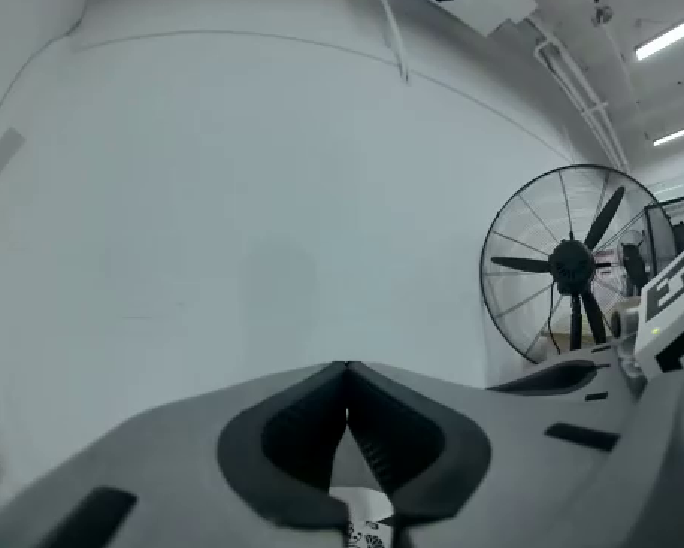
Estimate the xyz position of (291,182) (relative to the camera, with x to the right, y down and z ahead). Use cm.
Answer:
(-16.5, -29.6, 68.8)

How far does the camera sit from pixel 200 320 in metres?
0.577

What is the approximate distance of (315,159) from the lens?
720 millimetres

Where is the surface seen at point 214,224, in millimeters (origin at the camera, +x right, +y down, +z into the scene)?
(-378, -140, 604)

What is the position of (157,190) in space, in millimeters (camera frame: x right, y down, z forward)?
(-564, -242, 545)

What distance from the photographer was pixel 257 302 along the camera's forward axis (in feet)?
2.083

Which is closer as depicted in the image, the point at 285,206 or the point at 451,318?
the point at 285,206

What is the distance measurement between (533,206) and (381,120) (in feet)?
2.466

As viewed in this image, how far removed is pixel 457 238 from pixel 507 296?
0.340 meters

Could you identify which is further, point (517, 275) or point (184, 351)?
point (517, 275)

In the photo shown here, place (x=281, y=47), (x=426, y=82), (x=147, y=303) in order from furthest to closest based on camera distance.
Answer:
(x=426, y=82)
(x=281, y=47)
(x=147, y=303)

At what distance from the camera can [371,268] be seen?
0.763 m

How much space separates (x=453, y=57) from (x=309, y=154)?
60.46 inches

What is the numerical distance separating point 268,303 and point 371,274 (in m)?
0.347

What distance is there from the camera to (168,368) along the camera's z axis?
0.532 metres

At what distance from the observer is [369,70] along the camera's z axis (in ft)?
2.728

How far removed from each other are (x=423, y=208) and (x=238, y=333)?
80.7cm

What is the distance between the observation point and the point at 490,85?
123.8 centimetres

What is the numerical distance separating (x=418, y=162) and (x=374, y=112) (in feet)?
0.955

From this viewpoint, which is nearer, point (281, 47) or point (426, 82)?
point (281, 47)

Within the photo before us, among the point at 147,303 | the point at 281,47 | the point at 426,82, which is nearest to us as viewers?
the point at 147,303

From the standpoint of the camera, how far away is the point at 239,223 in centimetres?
62.9

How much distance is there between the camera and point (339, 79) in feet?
2.537
